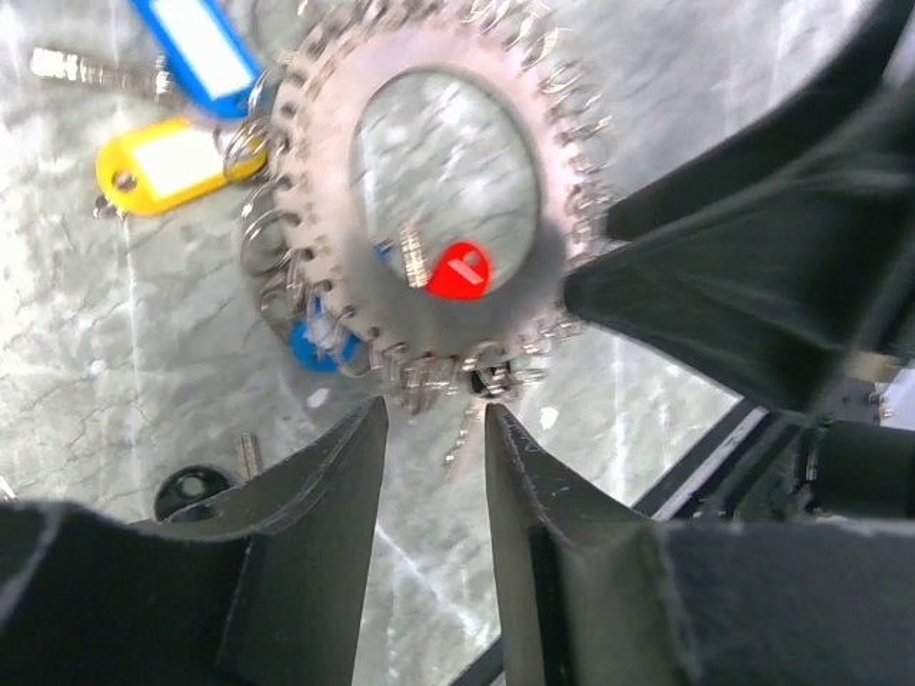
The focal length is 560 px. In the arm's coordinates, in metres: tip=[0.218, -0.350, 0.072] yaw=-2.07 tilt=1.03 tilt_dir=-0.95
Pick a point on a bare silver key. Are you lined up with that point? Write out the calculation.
Bare silver key: pixel (52, 65)
Going straight down, the gripper lands at: (344, 396)
Gap right in the image ≈ -0.085 m
Gap up in the image ≈ 0.091 m
Image right, in the arm's axes = (cos(yaw), sin(yaw)) = (cos(-2.07), sin(-2.07)) = (-0.479, -0.878)
Image up, in the arm's axes = (-sin(yaw), cos(yaw)) = (0.878, -0.479)
Move = gap right × image right + gap up × image up = -0.085 × (-0.479, -0.878) + 0.091 × (0.878, -0.479) = (0.121, 0.031) m
Target = tip + move = (0.218, -0.350) + (0.121, 0.031) = (0.339, -0.319) m
Length of the move = √(0.121² + 0.031²) = 0.125 m
Lined up (within 0.02 m)? 0.125 ≥ 0.02, so no
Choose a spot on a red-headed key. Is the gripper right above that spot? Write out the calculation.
Red-headed key: pixel (462, 275)
Going straight down, the gripper lands at: (344, 396)
Gap right in the image ≈ 0.045 m
Gap up in the image ≈ 0.046 m
Image right, in the arm's axes = (cos(yaw), sin(yaw)) = (cos(-2.07), sin(-2.07)) = (-0.479, -0.878)
Image up, in the arm's axes = (-sin(yaw), cos(yaw)) = (0.878, -0.479)
Move = gap right × image right + gap up × image up = 0.045 × (-0.479, -0.878) + 0.046 × (0.878, -0.479) = (0.019, -0.062) m
Target = tip + move = (0.218, -0.350) + (0.019, -0.062) = (0.237, -0.412) m
Length of the move = √(0.019² + (-0.062)²) = 0.065 m
Lined up (within 0.02 m)? 0.065 ≥ 0.02, so no
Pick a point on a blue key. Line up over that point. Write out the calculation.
Blue key: pixel (208, 57)
Going straight down, the gripper lands at: (344, 396)
Gap right in the image ≈ -0.048 m
Gap up in the image ≈ 0.103 m
Image right, in the arm's axes = (cos(yaw), sin(yaw)) = (cos(-2.07), sin(-2.07)) = (-0.479, -0.878)
Image up, in the arm's axes = (-sin(yaw), cos(yaw)) = (0.878, -0.479)
Move = gap right × image right + gap up × image up = -0.048 × (-0.479, -0.878) + 0.103 × (0.878, -0.479) = (0.113, -0.007) m
Target = tip + move = (0.218, -0.350) + (0.113, -0.007) = (0.331, -0.357) m
Length of the move = √(0.113² + (-0.007)²) = 0.113 m
Lined up to begin with (within 0.02 m)? 0.113 ≥ 0.02, so no
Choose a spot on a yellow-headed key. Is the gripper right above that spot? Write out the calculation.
Yellow-headed key: pixel (157, 167)
Going straight down, the gripper lands at: (344, 396)
Gap right in the image ≈ -0.060 m
Gap up in the image ≈ 0.069 m
Image right, in the arm's axes = (cos(yaw), sin(yaw)) = (cos(-2.07), sin(-2.07)) = (-0.479, -0.878)
Image up, in the arm's axes = (-sin(yaw), cos(yaw)) = (0.878, -0.479)
Move = gap right × image right + gap up × image up = -0.060 × (-0.479, -0.878) + 0.069 × (0.878, -0.479) = (0.089, 0.020) m
Target = tip + move = (0.218, -0.350) + (0.089, 0.020) = (0.307, -0.330) m
Length of the move = √(0.089² + 0.020²) = 0.091 m
Lined up (within 0.02 m)? 0.091 ≥ 0.02, so no
